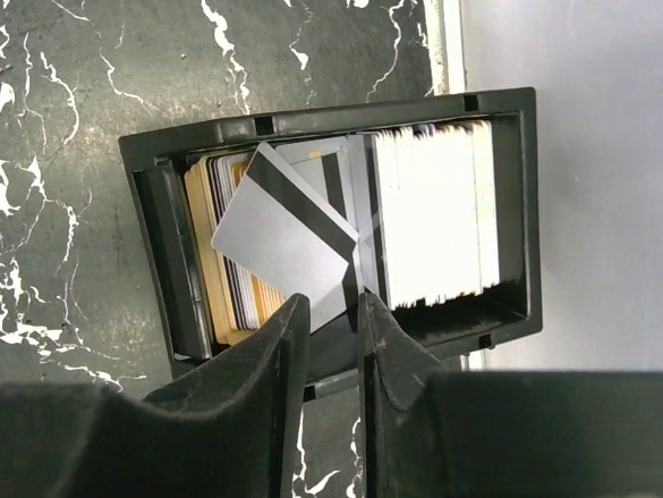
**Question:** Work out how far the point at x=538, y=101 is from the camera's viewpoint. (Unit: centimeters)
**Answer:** I'd say 26.3 cm.

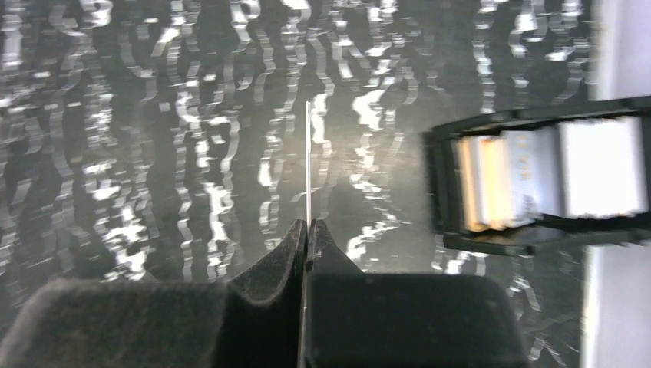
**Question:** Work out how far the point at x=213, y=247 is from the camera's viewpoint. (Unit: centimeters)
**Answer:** I'd say 36.4 cm.

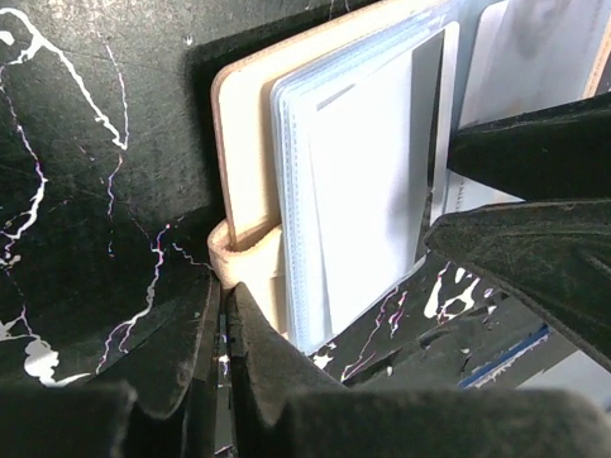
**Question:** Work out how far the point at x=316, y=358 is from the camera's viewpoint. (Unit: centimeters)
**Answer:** I'd say 21.7 cm.

